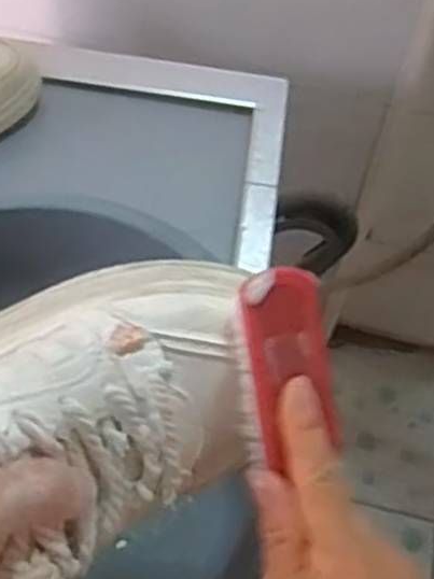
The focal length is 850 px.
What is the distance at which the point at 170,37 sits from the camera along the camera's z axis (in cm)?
113.4

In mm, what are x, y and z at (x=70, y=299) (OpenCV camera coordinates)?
(-68, 4, 396)

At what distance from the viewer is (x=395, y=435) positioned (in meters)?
1.597

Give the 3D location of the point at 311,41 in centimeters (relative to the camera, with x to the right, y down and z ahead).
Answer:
(12.3, -32.1, 106.6)

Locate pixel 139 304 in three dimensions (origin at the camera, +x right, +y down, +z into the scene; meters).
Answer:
(-0.035, 0.006, 0.382)

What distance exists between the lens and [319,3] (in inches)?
40.55

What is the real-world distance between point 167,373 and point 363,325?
3.908 ft

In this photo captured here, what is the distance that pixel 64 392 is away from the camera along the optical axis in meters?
0.351

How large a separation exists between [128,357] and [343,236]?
2.076 feet

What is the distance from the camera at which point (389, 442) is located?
159.8 centimetres

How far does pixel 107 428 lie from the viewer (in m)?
0.361

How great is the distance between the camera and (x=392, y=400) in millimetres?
1592

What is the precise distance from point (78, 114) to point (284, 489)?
1.525ft

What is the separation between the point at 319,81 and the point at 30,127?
0.499 meters

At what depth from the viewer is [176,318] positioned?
38.1cm

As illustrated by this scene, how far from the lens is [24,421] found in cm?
33.5

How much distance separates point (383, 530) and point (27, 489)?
4.132 feet
